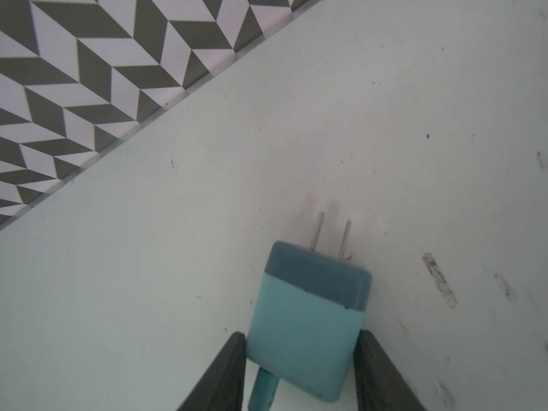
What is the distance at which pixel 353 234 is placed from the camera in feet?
0.338

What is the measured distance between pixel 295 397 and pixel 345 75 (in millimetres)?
151

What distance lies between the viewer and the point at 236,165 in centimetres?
14.3

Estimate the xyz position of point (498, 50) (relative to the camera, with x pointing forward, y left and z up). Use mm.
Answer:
(96, -100, 65)

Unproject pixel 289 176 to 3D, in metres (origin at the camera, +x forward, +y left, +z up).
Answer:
(0.125, -0.010, 0.014)

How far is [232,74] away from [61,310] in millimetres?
205

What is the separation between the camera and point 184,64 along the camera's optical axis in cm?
18.1

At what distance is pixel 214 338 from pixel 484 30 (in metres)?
0.192

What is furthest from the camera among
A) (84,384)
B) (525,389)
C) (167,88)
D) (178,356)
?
(167,88)

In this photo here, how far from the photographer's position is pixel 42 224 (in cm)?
22.5

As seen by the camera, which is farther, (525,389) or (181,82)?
(181,82)

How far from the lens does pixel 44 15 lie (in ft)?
0.469

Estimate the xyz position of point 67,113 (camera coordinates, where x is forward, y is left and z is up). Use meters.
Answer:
(0.188, 0.151, 0.063)

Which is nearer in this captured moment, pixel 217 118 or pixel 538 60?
pixel 538 60

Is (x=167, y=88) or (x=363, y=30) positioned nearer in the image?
(x=363, y=30)

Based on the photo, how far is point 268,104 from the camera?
146mm

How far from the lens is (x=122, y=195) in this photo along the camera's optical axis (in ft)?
0.618

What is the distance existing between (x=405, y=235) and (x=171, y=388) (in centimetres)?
14.2

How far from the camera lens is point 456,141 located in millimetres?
94

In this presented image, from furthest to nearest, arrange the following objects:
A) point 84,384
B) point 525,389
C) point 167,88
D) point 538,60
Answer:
point 167,88 > point 84,384 > point 538,60 > point 525,389

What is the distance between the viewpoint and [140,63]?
174 mm

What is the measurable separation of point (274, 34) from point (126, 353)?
214 millimetres

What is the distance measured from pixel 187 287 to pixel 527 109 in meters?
0.181
